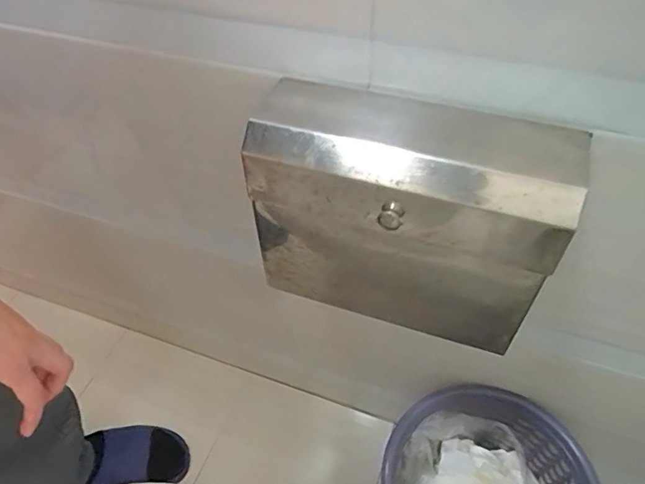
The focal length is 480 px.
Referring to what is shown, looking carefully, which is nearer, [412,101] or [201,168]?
[412,101]

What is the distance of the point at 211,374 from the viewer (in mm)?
940

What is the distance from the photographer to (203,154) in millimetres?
517

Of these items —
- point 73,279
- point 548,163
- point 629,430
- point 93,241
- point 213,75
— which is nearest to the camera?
point 548,163

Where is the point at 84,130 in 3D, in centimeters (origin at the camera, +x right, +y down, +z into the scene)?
(-28.1, -13.1, 56.2)

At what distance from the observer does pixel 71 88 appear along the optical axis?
520 millimetres

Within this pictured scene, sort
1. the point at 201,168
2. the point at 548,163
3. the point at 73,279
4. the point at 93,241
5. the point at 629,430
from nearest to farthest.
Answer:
the point at 548,163 < the point at 201,168 < the point at 629,430 < the point at 93,241 < the point at 73,279

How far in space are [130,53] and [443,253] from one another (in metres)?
0.34

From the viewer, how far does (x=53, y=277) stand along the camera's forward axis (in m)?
0.89

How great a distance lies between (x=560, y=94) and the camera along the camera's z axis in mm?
344

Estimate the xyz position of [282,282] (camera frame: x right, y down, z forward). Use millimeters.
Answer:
(-40, 40, 479)

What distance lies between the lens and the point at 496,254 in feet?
1.11

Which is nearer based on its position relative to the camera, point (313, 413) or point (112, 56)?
point (112, 56)

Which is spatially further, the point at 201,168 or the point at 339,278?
the point at 201,168

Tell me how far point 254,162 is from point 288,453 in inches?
26.51

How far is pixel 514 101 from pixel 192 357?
80.2cm

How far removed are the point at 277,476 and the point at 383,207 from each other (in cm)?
67.9

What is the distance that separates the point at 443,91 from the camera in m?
0.36

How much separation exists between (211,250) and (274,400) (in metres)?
0.39

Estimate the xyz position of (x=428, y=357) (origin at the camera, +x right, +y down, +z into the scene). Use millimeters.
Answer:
(145, 159, 657)

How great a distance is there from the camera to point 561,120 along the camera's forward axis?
364mm

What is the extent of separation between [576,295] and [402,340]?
243mm

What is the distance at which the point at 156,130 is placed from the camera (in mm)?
520
